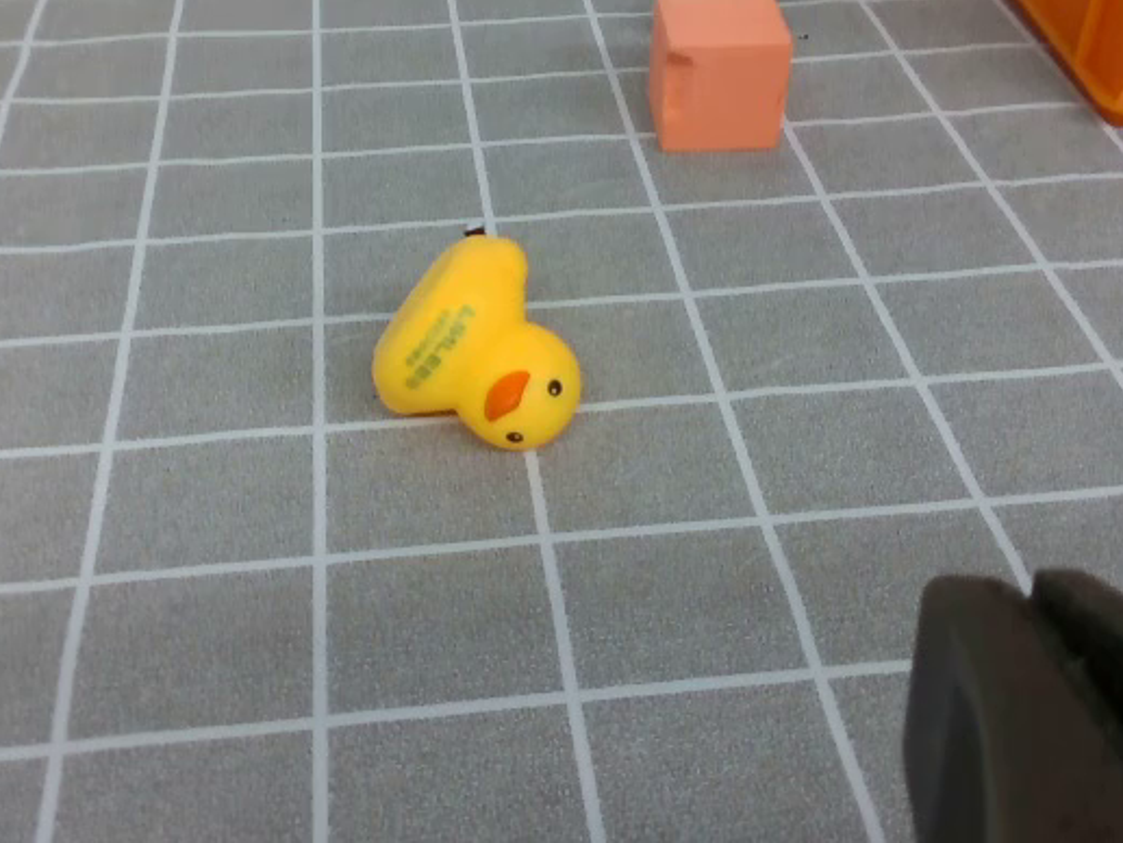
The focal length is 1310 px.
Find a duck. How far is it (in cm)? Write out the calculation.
Position in the image: (459, 348)
Opposite edges: (399, 309), (579, 367)
Apparent span = √((579 - 399)² + (367 - 309)²) = 189 px
True span ≈ 4.5 cm
Depth = focal length · true span / apparent span = 1310 · 4.5 / 189 = 31.2 cm
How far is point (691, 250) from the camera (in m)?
0.376
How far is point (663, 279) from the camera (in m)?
0.365
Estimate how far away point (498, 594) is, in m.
0.282
